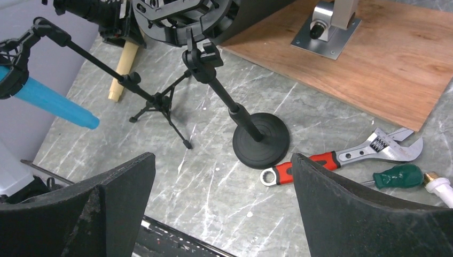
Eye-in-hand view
Prompt: Is the wrench seen at (380, 147) leftward or rightward of the gripper?
Response: The wrench seen at (380, 147)? right.

Prompt: In this image, how far are the gripper's fingertips from the screwdriver seen at (403, 176)? Roughly is fine.
Response: About 312 mm.

Prompt: How far forward of the tool tip is the wrench seen at (380, 147), along the tool axis? Roughly is fine.
Response: Approximately 128 mm.

